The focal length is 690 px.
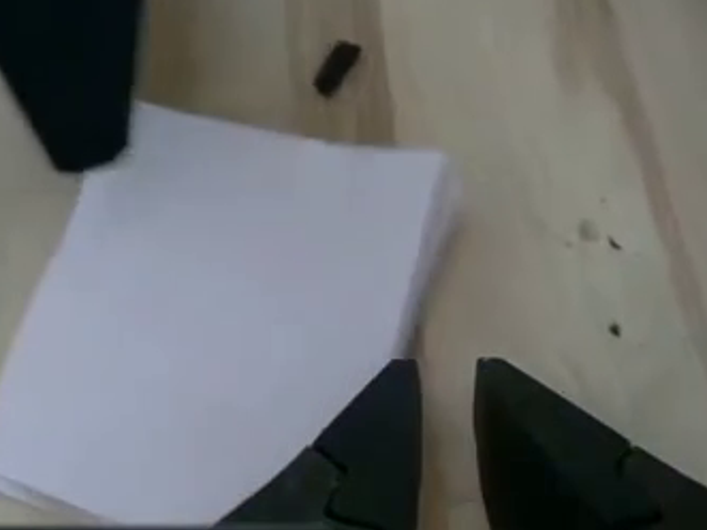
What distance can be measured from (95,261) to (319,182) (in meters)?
0.05

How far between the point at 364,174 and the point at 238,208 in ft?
0.09

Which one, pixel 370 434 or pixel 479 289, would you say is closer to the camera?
pixel 370 434

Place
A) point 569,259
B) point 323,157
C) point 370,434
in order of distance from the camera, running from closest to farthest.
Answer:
point 370,434 → point 569,259 → point 323,157

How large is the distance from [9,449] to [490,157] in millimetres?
111

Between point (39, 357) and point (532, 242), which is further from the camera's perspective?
point (39, 357)

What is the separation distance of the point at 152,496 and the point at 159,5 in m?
0.12

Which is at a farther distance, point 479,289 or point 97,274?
point 97,274

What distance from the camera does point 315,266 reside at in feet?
0.44

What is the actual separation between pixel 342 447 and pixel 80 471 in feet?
0.26

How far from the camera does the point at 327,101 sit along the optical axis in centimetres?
14.9

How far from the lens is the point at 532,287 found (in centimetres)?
12.2

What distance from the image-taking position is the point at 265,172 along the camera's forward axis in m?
0.15

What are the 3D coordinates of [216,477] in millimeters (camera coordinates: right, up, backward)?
(-25, -38, -125)

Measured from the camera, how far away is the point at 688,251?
0.383 ft

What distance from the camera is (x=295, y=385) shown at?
127 mm

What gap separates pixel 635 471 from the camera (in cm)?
6.6

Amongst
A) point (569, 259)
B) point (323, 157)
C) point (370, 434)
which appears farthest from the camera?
point (323, 157)

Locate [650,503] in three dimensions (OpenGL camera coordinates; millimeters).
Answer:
(26, -21, -60)

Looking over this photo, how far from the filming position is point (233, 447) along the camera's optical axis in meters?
0.13

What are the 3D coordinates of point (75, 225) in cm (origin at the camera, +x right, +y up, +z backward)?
(-6.1, 0.9, -15.5)

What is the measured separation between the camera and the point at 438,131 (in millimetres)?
139
